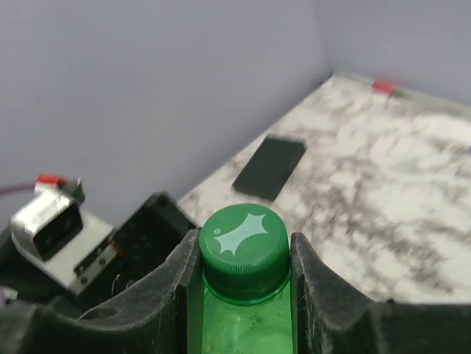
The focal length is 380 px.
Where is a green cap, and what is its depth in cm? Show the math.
Pixel: (243, 238)
Edges: (238, 205), (252, 302)
Span in pixels = √((252 - 238)² + (302 - 205)²) = 98 px
Actual span ≈ 3.2 cm
Distance from the camera = focal length · actual span / span in pixels = 380 · 3.2 / 98 = 12.4 cm
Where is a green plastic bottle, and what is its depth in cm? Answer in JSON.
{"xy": [248, 342], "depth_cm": 13.2}
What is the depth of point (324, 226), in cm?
68.7
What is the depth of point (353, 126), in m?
0.834
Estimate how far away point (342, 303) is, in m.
0.079
